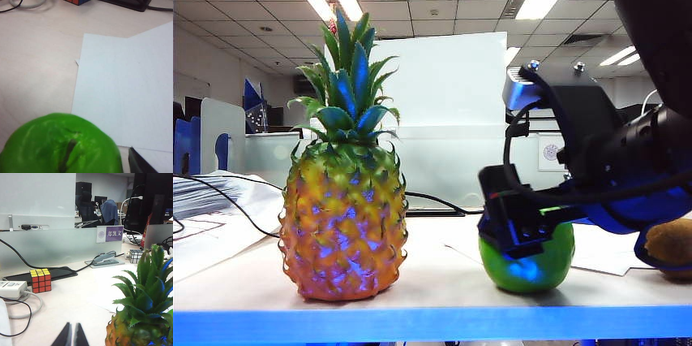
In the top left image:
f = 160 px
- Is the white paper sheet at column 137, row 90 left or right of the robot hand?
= right
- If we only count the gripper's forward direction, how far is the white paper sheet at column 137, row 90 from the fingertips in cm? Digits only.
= 11.8
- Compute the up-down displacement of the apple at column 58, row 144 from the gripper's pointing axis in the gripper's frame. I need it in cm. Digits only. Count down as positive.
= -0.9
